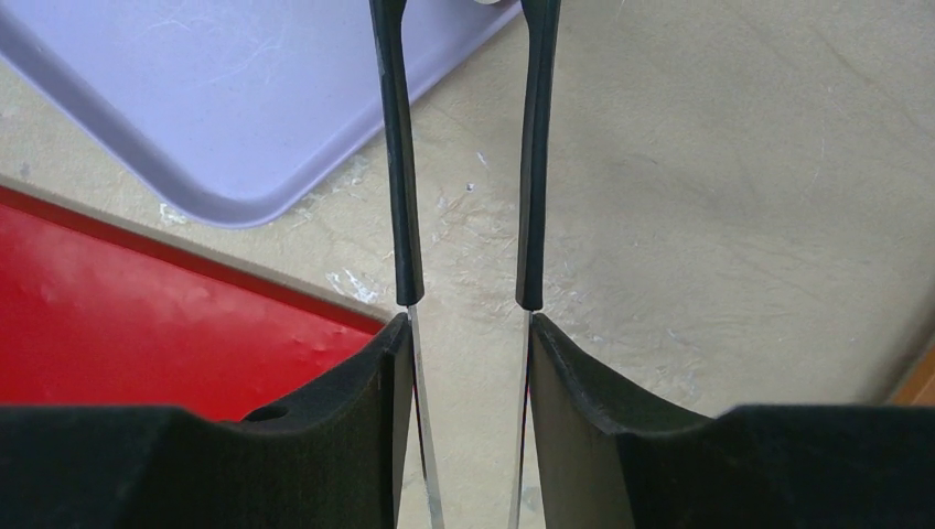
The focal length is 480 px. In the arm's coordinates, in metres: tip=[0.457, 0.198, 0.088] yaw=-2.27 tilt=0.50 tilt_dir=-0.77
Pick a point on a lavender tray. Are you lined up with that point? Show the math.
Lavender tray: at (222, 88)
Where the gripper would land: (466, 243)
Error right in the picture: about -0.093 m
Error up in the picture: about 0.067 m
Picture right, in the arm's axes = (cos(yaw), sin(yaw)) = (cos(-2.27), sin(-2.27)) = (-0.644, -0.765)
Picture up, in the arm's axes = (-sin(yaw), cos(yaw)) = (0.765, -0.644)
Move = error right * picture right + error up * picture up = -0.093 * (-0.644, -0.765) + 0.067 * (0.765, -0.644) = (0.111, 0.028) m
Target = tip + move = (0.457, 0.198) + (0.111, 0.028) = (0.568, 0.226) m
Length of the move = sqrt(0.111^2 + 0.028^2) = 0.114 m
Lined up (within 0.02 m)? 0.114 >= 0.02, so no
